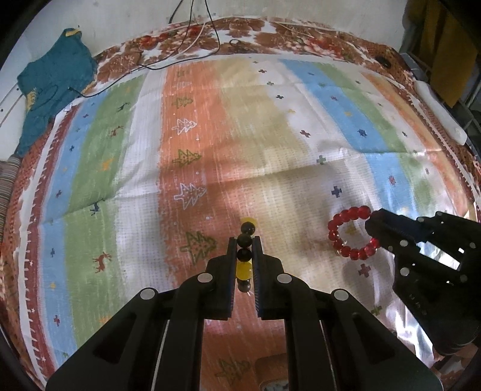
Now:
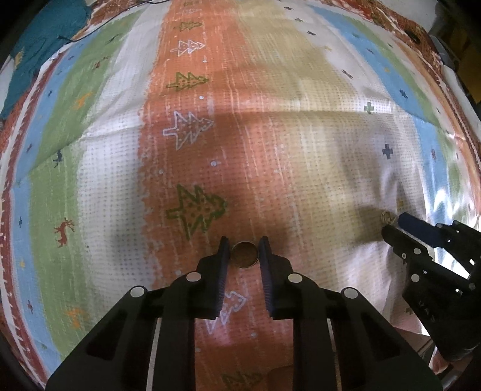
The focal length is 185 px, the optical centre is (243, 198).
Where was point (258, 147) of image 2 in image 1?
[235, 205]
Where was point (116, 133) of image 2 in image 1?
[142, 197]
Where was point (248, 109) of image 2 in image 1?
[229, 179]
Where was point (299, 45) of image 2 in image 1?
[268, 114]
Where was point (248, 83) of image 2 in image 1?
[228, 157]
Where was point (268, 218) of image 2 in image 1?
hidden
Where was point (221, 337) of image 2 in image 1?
[216, 327]
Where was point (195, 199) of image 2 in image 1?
[197, 240]
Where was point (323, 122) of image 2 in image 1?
[280, 181]
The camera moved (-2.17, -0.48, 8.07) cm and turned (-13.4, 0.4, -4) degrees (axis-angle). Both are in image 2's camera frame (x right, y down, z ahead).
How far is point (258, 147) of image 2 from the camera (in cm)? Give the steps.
In image 1: (235, 205)
Lens distortion: small
Corrected for the turn = (235, 205) rotated by (13.4, -0.4, 4) degrees = (235, 161)
Shift in x = 235 − 258 = -23 px
Pixels from centre = 235 − 243 = -8 px
Depth = (focal length × move right − pixels from centre × move ahead) ÷ shift = (185 × (-2.17) − (-8) × 8.07) ÷ (-23) = (-401.45 − (-64.56)) ÷ (-23) = -336.89 ÷ (-23) = 14.6 cm
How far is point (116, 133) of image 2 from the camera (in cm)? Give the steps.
In image 1: (142, 197)
Lens distortion: too large to triangulate
Depth by eye ≈ 12.8 cm
